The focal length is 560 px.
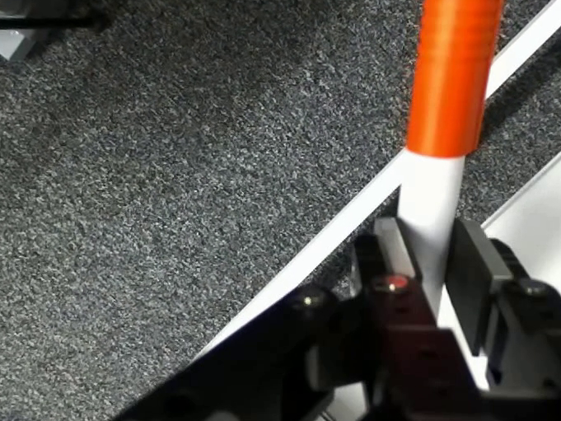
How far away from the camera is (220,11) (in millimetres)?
865

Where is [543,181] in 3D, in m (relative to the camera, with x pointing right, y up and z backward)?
(0.119, 0.013, -0.253)

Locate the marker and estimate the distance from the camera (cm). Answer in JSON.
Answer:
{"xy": [442, 140], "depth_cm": 15.5}

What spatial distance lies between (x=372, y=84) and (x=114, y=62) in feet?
1.321

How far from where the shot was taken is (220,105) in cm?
90.0

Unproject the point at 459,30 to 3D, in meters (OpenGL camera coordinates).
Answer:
(0.046, 0.046, -0.146)

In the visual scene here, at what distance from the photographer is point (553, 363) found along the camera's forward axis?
10.0 cm

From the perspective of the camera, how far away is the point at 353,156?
922 millimetres

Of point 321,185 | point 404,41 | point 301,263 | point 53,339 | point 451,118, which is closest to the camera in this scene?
point 451,118

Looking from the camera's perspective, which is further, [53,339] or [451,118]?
[53,339]

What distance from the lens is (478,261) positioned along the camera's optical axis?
0.149 metres

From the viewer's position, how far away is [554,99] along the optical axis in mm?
901

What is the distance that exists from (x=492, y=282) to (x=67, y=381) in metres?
1.033

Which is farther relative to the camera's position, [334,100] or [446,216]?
[334,100]

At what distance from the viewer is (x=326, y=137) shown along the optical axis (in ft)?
2.999

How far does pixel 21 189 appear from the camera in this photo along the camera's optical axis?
0.933 metres

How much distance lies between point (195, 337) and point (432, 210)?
2.925 feet

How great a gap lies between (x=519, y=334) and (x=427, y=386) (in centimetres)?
3.7
